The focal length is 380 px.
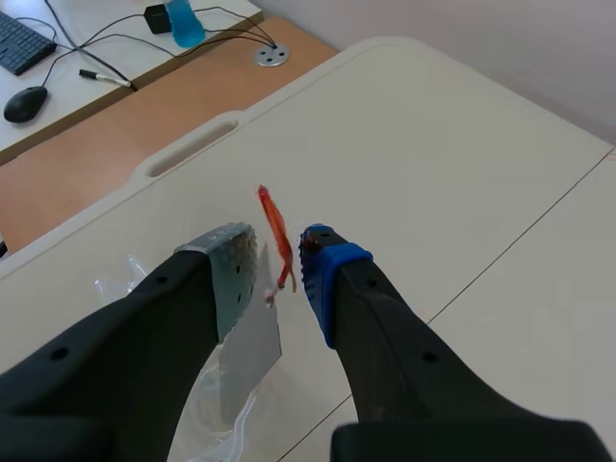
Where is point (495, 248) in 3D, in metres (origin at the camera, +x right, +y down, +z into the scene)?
(0.143, 0.016, 0.295)

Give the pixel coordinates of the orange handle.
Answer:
(277, 239)

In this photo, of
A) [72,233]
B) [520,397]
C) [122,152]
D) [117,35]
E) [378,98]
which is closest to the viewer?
[520,397]

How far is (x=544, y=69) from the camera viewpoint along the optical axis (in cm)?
48.5

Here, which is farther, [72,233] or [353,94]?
[353,94]

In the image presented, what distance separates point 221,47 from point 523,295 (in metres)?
0.80

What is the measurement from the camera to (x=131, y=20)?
895mm

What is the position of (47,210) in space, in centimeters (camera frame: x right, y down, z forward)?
(-45.5, -3.1, 63.7)

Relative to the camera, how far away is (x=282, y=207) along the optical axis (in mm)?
333

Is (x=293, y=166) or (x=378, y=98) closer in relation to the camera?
(x=293, y=166)

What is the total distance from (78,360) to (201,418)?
0.724 ft

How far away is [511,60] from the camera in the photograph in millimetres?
511

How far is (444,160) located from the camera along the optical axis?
343mm

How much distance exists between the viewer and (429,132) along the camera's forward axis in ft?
1.18

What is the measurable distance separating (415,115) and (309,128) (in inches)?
4.16

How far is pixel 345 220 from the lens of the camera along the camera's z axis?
32.1cm

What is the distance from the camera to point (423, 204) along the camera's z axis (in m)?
0.32

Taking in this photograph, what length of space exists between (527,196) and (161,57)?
2.598ft
